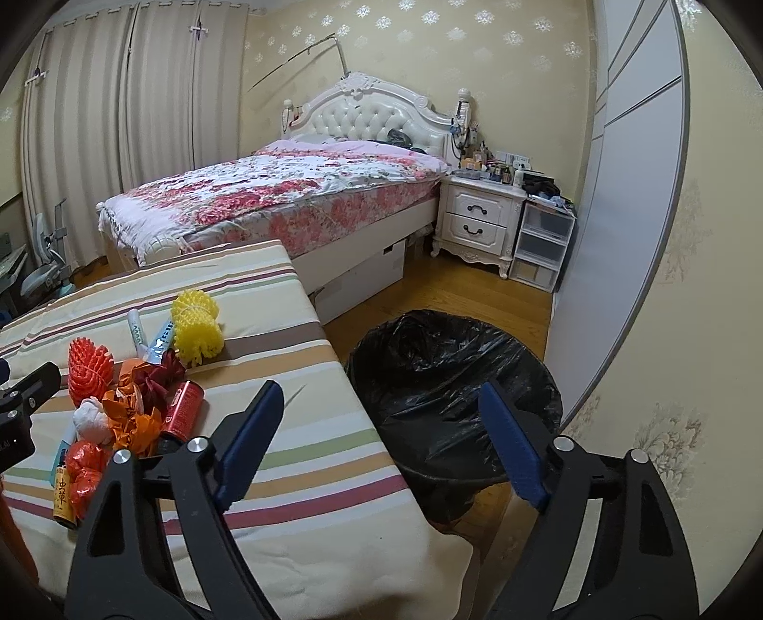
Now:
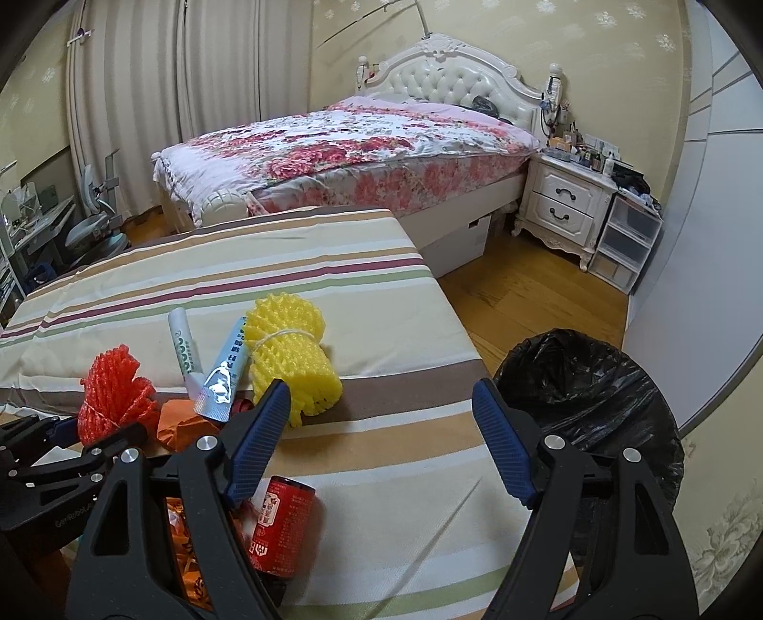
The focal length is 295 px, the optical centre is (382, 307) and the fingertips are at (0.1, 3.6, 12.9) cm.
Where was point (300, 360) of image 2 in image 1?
[199, 320]
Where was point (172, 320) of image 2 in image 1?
[129, 317]
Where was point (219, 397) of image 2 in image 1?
[157, 352]
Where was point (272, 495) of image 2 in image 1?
[178, 390]
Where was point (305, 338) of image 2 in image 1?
[203, 310]
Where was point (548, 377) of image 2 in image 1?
[413, 351]
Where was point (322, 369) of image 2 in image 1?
[212, 326]
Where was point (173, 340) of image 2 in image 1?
[130, 328]
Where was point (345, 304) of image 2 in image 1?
[236, 300]
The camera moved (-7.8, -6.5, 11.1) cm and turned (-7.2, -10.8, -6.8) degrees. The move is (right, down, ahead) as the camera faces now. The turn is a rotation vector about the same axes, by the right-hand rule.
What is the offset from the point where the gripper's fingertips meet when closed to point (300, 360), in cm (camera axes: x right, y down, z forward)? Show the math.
Same point in image 1: (199, 320)
Lens distortion: large, but it has little effect on this depth
Corrected for the turn = (199, 320) rotated by (7.2, 10.8, 6.8) degrees = (270, 266)
Disparity in y = 266 − 360 = -94 px
Pixels from centre = 266 − 307 = -41 px
Depth = (focal length × move down − pixels from centre × move ahead) ÷ disparity = (295 × (-6.5) − (-41) × 11.1) ÷ (-94) = (-1917.5 − (-455.1)) ÷ (-94) = -1462.4 ÷ (-94) = 15.6 cm
Right of the camera ≈ -4.5 cm
Down from the camera ≈ 2.9 cm
From the fingertips = (right, down, depth) − fingertips = (-4.5, 2.9, 15.6) − (0.1, 3.6, 12.9) = (-4.6, -0.7, 2.7) cm
Between the fingers? no
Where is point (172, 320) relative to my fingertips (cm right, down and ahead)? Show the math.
Same point in image 1: (129, 317)
Lens distortion: too large to triangulate
Estimated depth ≈ 18.5 cm
Right of the camera ≈ -16.2 cm
Down from the camera ≈ 1.0 cm
From the fingertips = (right, down, depth) − fingertips = (-16.2, 1.0, 18.5) − (0.1, 3.6, 12.9) = (-16.3, -2.6, 5.6) cm
Between the fingers? no
